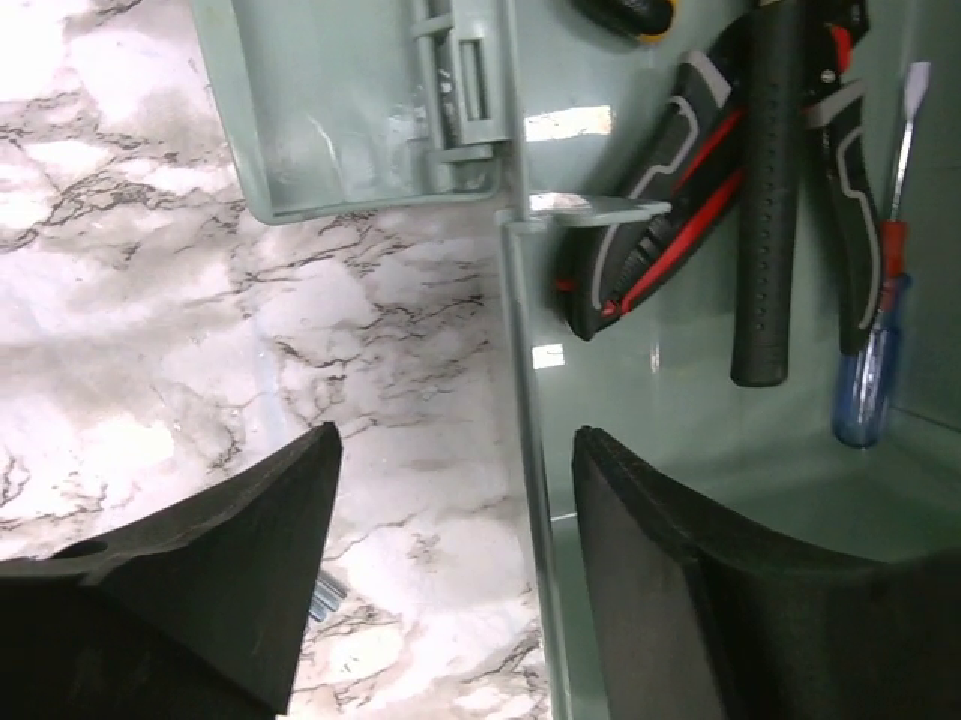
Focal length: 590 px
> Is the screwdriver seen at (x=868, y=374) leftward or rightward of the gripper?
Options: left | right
right
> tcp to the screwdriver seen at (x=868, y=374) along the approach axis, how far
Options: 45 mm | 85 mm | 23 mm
85 mm
